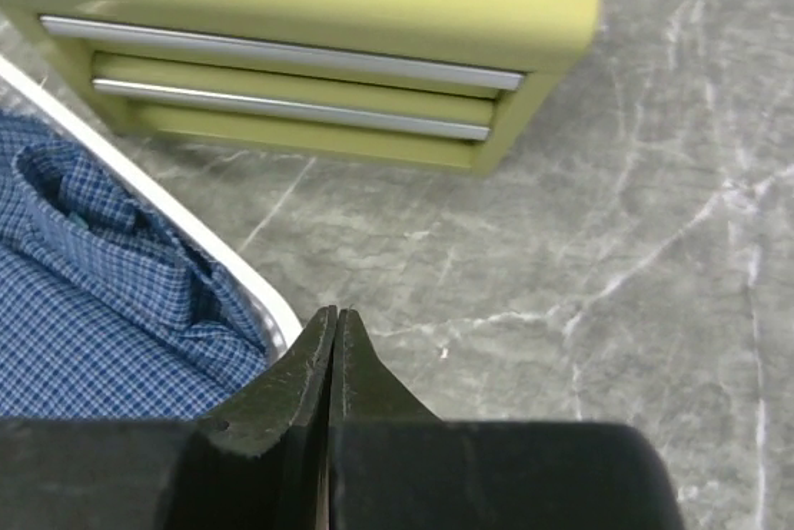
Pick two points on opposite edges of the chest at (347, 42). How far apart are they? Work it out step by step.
Real span ≈ 27.7 cm
Opposite edges: (33, 42), (590, 42)
Apparent span = 590 - 33 = 557 px
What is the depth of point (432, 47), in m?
0.254
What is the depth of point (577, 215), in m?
0.406
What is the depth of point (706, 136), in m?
0.423
